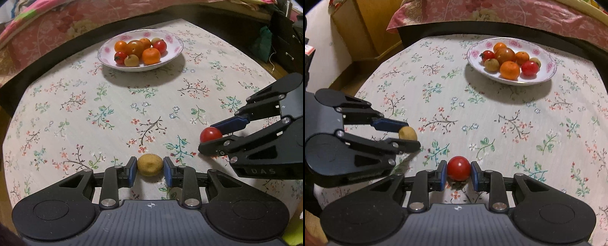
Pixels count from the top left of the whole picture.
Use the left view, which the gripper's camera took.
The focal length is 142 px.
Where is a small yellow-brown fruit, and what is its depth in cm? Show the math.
Location: (150, 167)
Endpoints: (150, 153), (150, 176)
Size in pixels = 176 - 153 = 23 px
Physical size: about 2.5 cm
Depth = focal length * physical size / size in pixels = 142 * 2.5 / 23 = 15.4 cm
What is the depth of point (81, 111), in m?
0.213
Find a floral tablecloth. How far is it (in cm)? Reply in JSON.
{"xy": [114, 113], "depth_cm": 20.6}
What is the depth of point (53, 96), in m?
0.239
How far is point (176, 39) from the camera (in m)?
0.263
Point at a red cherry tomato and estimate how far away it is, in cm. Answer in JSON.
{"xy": [210, 134], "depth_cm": 15.3}
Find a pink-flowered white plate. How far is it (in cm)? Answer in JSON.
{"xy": [176, 49], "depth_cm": 25.4}
